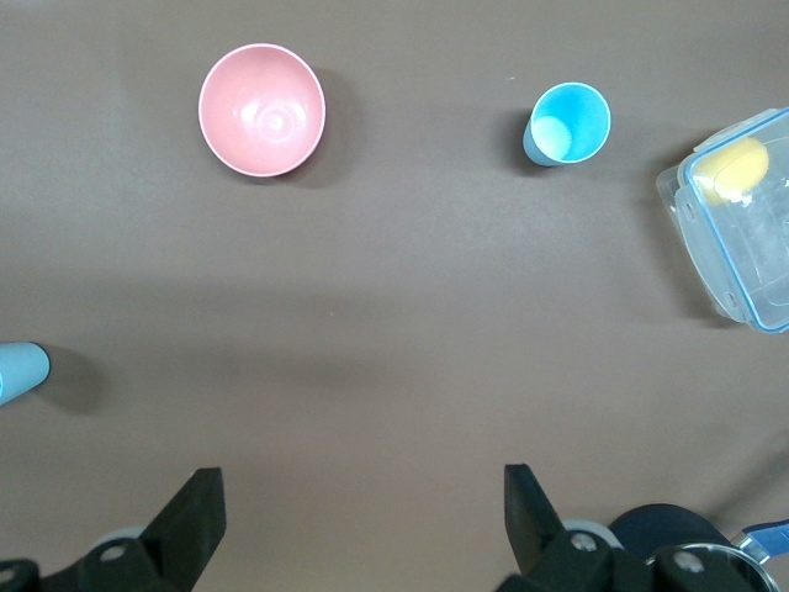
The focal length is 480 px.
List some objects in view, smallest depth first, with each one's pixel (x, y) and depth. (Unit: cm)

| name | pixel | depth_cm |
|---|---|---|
| yellow object | [730, 173] | 47.3 |
| clear plastic container | [727, 200] | 47.9 |
| blue cup | [570, 123] | 51.8 |
| pink bowl | [261, 109] | 52.9 |
| blue cup | [24, 365] | 54.3 |

